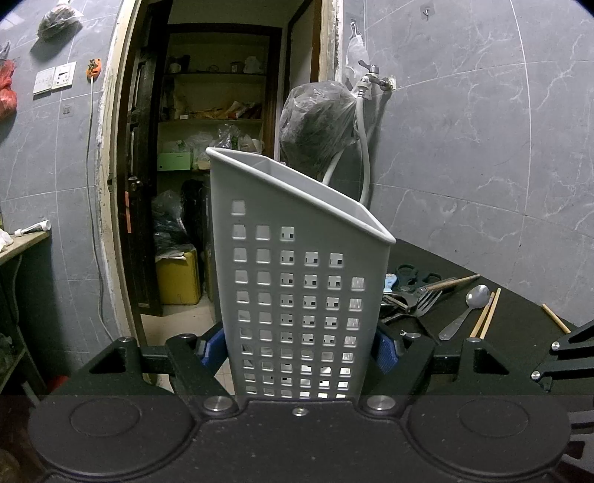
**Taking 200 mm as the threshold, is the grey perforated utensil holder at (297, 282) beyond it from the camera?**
No

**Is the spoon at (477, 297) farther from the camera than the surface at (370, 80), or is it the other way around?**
The surface at (370, 80) sits farther back.

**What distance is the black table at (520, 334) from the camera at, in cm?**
The black table at (520, 334) sits about 27.6 cm away.

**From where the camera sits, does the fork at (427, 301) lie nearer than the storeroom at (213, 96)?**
Yes

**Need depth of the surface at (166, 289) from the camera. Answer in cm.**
I'd estimate 165.4 cm.

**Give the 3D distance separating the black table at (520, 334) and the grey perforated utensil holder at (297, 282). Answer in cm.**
About 35.7 cm, straight-line.

